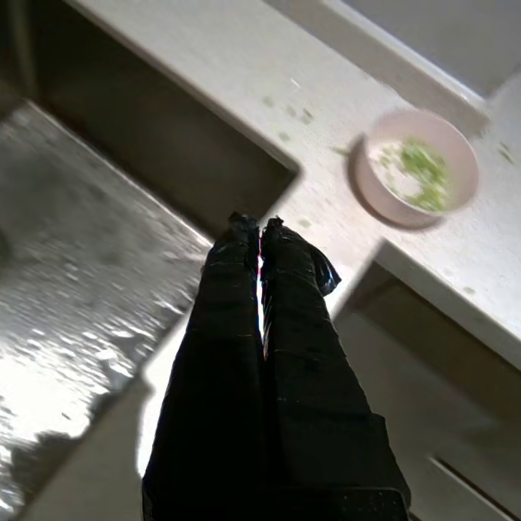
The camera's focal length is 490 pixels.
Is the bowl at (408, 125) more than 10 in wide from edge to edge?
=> no
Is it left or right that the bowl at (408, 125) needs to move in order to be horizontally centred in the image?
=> left
